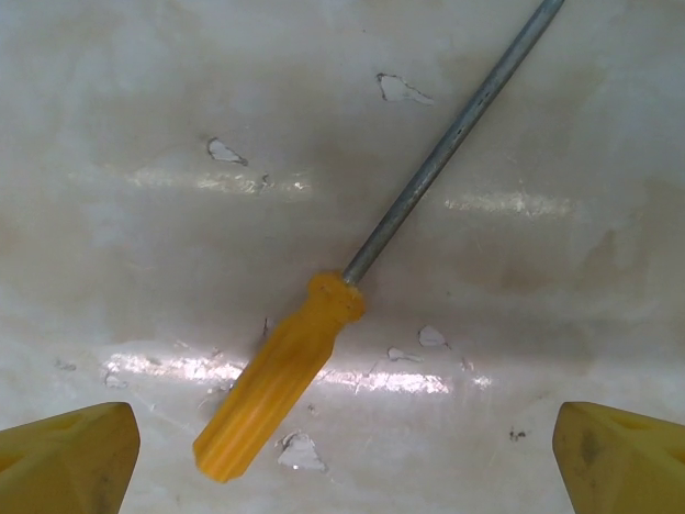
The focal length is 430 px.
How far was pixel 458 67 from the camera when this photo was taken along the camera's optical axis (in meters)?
0.12

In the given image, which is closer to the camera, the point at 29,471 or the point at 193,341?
the point at 29,471

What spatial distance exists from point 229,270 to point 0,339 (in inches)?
3.13

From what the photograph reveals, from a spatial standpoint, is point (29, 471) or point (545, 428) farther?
point (545, 428)

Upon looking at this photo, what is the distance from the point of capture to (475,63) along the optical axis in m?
0.12

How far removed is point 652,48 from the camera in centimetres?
11.6

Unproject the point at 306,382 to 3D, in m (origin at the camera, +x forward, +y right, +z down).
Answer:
(0.125, -0.010, 0.037)

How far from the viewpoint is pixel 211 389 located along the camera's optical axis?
0.14 m

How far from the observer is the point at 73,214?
0.13m

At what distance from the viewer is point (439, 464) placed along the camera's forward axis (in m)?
0.14

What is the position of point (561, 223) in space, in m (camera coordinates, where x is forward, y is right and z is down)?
(0.125, 0.064, -0.010)

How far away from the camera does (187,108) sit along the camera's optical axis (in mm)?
123

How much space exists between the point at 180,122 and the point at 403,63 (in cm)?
6.5

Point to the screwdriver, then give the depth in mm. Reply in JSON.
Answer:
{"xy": [287, 367], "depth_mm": 123}

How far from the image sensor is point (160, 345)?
0.14m

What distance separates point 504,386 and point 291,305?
71 millimetres

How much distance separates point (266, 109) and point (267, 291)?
0.05 metres

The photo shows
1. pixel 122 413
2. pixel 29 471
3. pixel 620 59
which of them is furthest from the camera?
pixel 620 59
